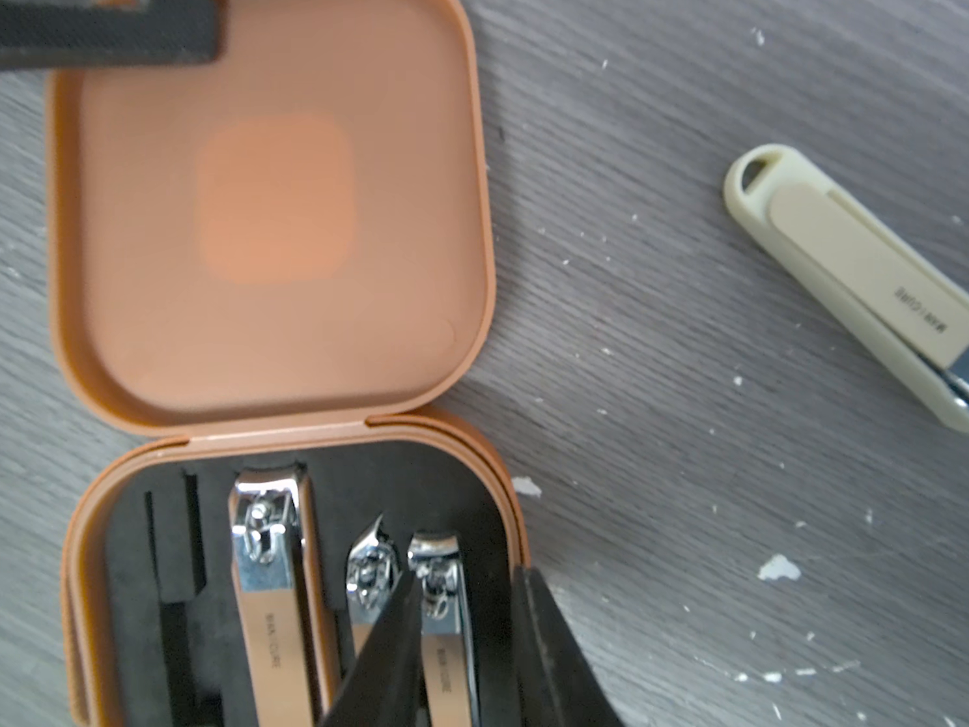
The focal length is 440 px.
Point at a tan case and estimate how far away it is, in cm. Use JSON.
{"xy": [271, 264], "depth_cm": 10.9}
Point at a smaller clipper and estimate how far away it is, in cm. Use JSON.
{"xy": [293, 668], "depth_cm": 10.2}
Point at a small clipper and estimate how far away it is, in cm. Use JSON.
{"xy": [936, 337], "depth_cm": 10.2}
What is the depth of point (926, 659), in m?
0.118
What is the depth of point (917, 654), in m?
0.118
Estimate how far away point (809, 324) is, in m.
0.115
